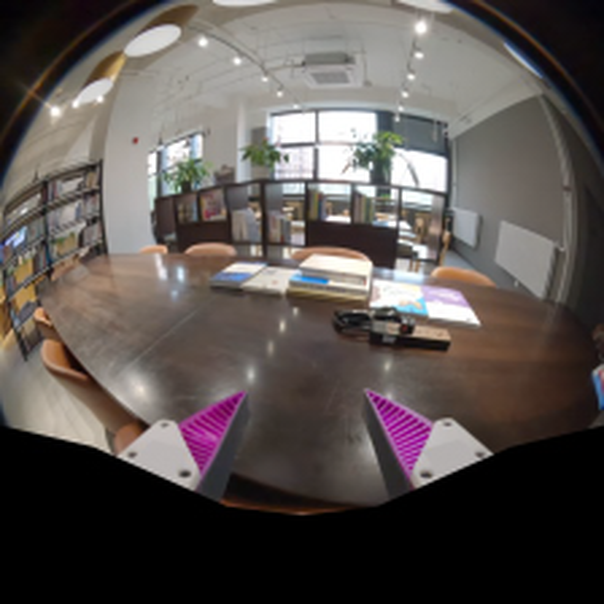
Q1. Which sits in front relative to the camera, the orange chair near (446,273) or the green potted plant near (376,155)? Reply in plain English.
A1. The nearer one is the orange chair.

